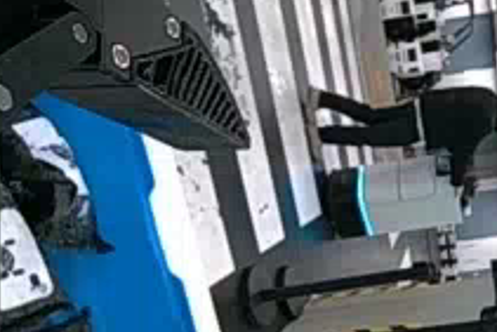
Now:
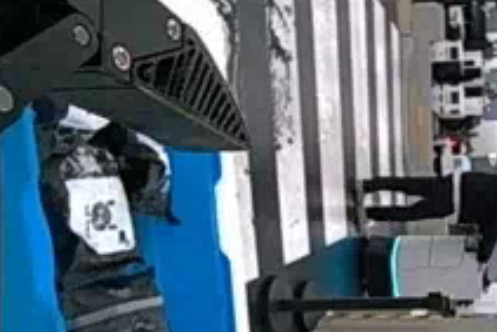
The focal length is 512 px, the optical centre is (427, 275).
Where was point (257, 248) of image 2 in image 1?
[229, 241]
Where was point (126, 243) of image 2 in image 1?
[40, 289]
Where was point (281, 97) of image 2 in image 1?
[229, 76]
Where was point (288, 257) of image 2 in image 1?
[263, 245]
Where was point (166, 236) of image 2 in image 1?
[97, 268]
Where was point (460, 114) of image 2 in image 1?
[419, 71]
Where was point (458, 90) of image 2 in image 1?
[414, 46]
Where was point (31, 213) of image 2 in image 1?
out of view
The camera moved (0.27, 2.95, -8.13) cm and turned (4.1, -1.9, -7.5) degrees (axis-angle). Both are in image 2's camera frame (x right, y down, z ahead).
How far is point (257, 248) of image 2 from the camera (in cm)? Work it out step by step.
Match in image 1: (229, 241)
Lens distortion: small
Without the rotation = (229, 241) rotated by (-4.1, 1.9, 7.5) degrees = (253, 254)
Shift in y = 254 − 248 = 6 px, too small to triangulate
Estimated depth ≈ 248.8 cm
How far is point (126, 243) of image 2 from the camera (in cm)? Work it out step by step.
Match in image 1: (40, 289)
Lens distortion: too large to triangulate
Estimated depth ≈ 46.3 cm
